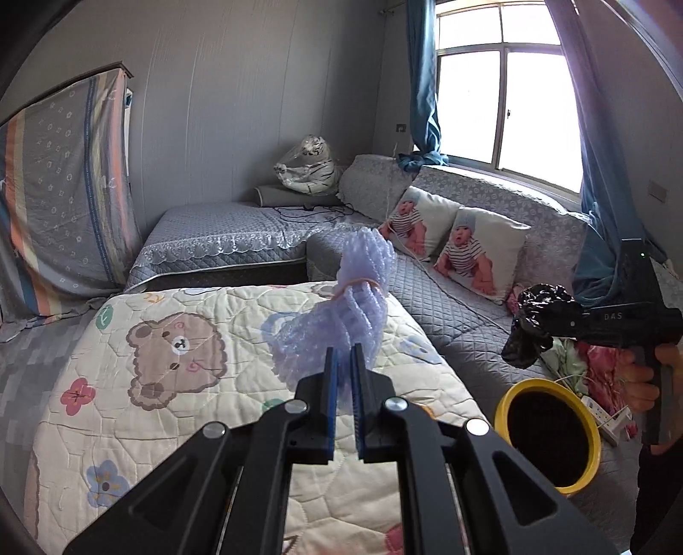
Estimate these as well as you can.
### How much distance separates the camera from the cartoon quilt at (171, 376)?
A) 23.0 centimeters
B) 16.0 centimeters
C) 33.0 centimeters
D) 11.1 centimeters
C)

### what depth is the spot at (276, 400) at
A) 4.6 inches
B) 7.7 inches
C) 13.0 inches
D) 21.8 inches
C)

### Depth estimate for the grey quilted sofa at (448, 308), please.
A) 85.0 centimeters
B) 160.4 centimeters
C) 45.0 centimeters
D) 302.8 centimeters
A)

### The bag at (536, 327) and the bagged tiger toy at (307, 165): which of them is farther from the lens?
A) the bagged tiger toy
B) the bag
A)

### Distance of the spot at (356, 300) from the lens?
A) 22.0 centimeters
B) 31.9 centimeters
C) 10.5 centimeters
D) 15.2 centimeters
D)

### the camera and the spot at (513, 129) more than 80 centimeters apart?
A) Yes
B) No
A)

